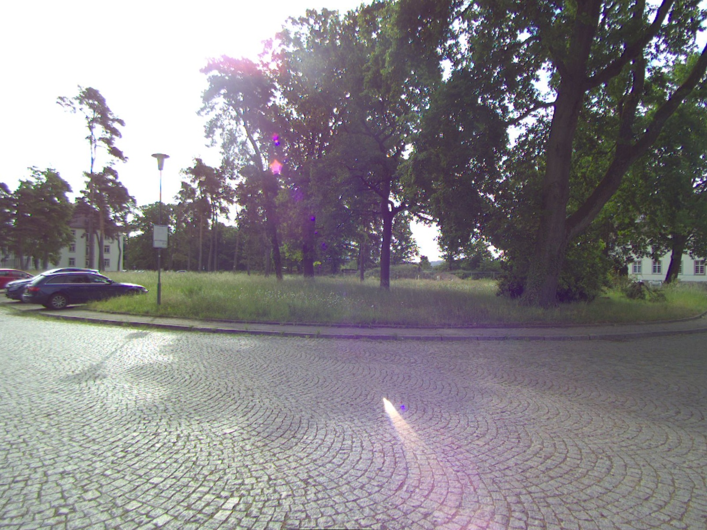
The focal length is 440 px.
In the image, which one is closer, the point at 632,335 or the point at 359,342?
the point at 359,342

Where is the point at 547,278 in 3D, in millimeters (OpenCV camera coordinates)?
(7556, 485, 17357)

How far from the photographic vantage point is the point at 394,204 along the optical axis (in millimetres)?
28534

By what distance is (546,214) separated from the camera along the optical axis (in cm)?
1691

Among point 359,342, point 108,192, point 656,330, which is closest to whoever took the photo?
point 359,342

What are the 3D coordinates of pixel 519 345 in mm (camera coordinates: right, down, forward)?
(3605, 1681, 9626)

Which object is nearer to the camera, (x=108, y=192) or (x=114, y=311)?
(x=114, y=311)

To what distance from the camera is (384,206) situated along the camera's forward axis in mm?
28615

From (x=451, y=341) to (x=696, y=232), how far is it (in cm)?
3466

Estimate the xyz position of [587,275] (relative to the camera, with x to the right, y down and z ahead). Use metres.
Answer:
(10.39, 0.47, 19.88)

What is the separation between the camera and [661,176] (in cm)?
2023

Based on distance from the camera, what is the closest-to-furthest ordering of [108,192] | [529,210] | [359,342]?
[359,342]
[529,210]
[108,192]

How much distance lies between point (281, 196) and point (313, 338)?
3373 cm

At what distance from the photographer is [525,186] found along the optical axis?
1675 cm

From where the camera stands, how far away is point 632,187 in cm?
2084

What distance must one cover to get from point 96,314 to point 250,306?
4764mm

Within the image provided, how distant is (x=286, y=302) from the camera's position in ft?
44.2

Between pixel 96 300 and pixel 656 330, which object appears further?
pixel 96 300

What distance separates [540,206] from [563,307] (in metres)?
3.80

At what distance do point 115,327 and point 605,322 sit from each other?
14253mm

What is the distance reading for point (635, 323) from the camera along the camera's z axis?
13.9 metres

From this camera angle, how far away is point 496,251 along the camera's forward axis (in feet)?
66.7

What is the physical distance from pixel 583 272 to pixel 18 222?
72342 mm
